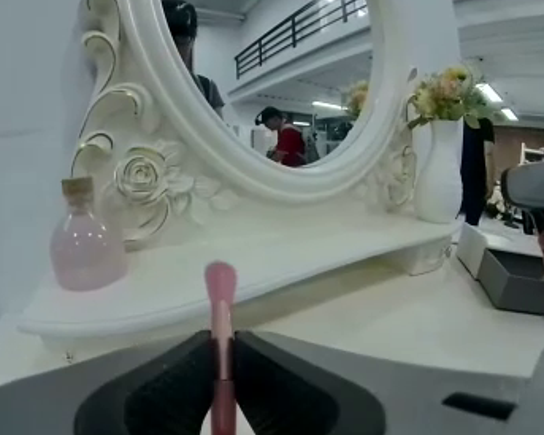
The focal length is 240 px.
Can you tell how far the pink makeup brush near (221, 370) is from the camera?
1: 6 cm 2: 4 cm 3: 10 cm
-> 3
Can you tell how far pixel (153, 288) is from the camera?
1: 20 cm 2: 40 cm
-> 1
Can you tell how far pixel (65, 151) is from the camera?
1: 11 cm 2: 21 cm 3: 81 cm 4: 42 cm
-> 2
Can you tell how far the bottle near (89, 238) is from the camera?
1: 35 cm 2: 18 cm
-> 2
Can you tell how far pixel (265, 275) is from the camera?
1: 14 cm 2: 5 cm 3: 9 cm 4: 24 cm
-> 4
